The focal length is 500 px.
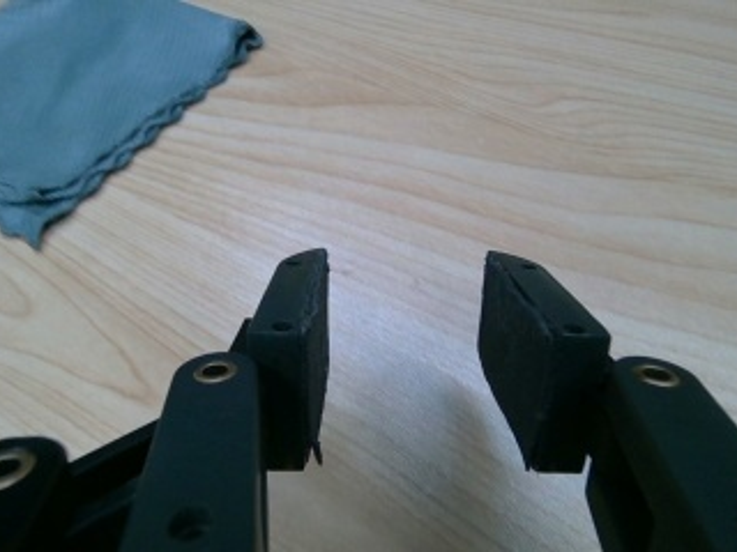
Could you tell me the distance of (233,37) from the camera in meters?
0.208

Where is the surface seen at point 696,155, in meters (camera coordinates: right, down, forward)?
(0.106, -0.039, 0.161)

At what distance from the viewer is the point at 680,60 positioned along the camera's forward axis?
0.627 ft

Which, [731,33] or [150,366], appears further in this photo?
[731,33]

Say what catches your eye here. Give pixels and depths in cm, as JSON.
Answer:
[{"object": "cloth", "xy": [51, 97], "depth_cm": 19.4}]

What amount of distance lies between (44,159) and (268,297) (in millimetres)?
138

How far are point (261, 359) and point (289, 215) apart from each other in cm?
8.8

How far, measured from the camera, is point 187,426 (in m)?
0.061

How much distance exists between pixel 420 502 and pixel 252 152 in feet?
0.407

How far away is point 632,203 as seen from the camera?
0.496ft

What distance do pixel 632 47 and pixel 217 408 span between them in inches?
8.34

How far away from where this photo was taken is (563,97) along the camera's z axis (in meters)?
0.182

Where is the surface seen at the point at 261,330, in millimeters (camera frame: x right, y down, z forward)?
(-16, 8, 75)

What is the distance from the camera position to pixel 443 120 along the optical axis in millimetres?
177

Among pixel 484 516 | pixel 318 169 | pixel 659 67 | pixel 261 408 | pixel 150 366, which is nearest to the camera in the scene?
pixel 261 408

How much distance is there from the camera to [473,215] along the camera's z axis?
15.2 cm

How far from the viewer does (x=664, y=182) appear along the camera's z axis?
0.510 feet

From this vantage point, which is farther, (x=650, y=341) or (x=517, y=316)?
(x=650, y=341)
